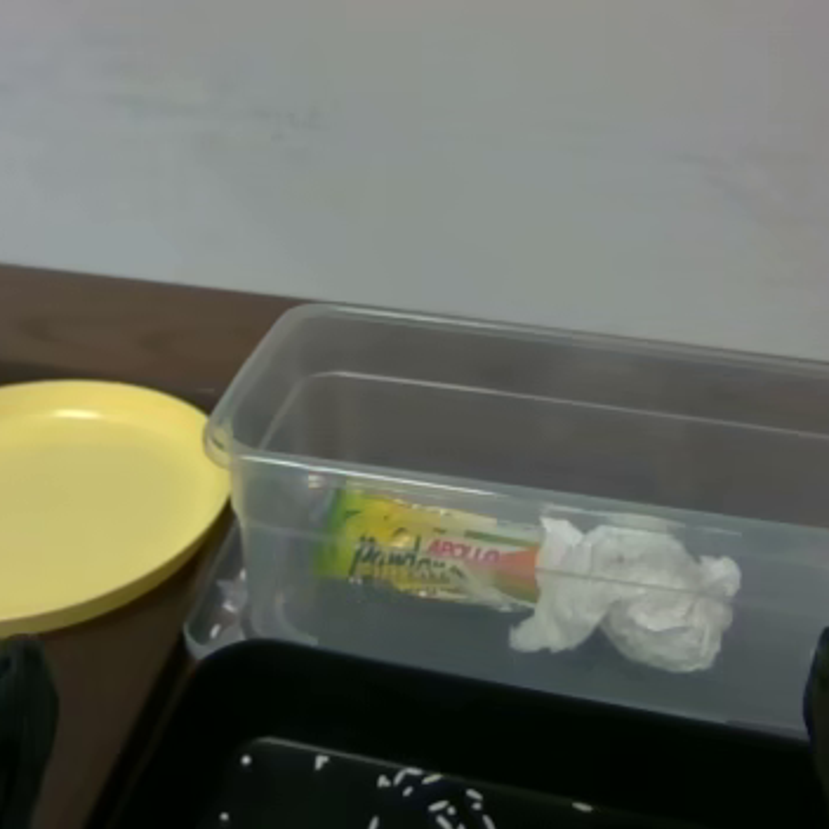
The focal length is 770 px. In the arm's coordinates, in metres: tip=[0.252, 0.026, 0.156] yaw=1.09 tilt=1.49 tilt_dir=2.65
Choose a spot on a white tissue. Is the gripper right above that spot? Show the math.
White tissue: at (622, 580)
Where the gripper would land: below the image
Error right in the image ≈ 0.075 m
Error up in the image ≈ 0.135 m
Image right, in the arm's axes = (cos(yaw), sin(yaw)) = (cos(1.09), sin(1.09)) = (0.462, 0.887)
Image up, in the arm's axes = (-sin(yaw), cos(yaw)) = (-0.887, 0.462)
Move = error right × image right + error up × image up = 0.075 × (0.462, 0.887) + 0.135 × (-0.887, 0.462) = (-0.085, 0.129) m
Goal = tip + move = (0.252, 0.026) + (-0.085, 0.129) = (0.167, 0.155) m
Distance to move = √((-0.085)² + 0.129²) = 0.154 m
Lined up (within 0.02 m)? 0.154 ≥ 0.02, so no
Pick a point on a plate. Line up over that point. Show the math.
Plate: at (27, 502)
Where the gripper would land: below the image
Error right in the image ≈ -0.180 m
Error up in the image ≈ 0.235 m
Image right, in the arm's axes = (cos(yaw), sin(yaw)) = (cos(1.09), sin(1.09)) = (0.462, 0.887)
Image up, in the arm's axes = (-sin(yaw), cos(yaw)) = (-0.887, 0.462)
Move = error right × image right + error up × image up = -0.180 × (0.462, 0.887) + 0.235 × (-0.887, 0.462) = (-0.292, -0.051) m
Goal = tip + move = (0.252, 0.026) + (-0.292, -0.051) = (-0.040, -0.025) m
Distance to move = √((-0.292)² + (-0.051)²) = 0.296 m
Lined up before the move (within 0.02 m)? 0.296 ≥ 0.02, so no
